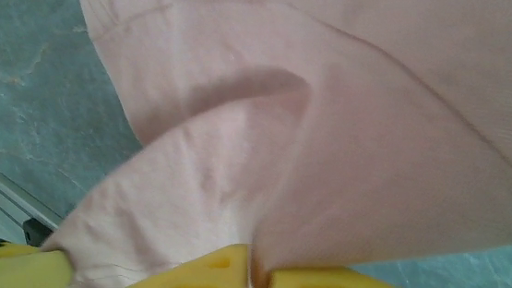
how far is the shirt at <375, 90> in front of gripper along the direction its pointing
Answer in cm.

4.6 cm

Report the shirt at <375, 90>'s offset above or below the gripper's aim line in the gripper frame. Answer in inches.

1.2 in up

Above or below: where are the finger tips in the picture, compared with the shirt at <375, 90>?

below

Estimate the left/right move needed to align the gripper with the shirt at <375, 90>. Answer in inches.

1.5 in right

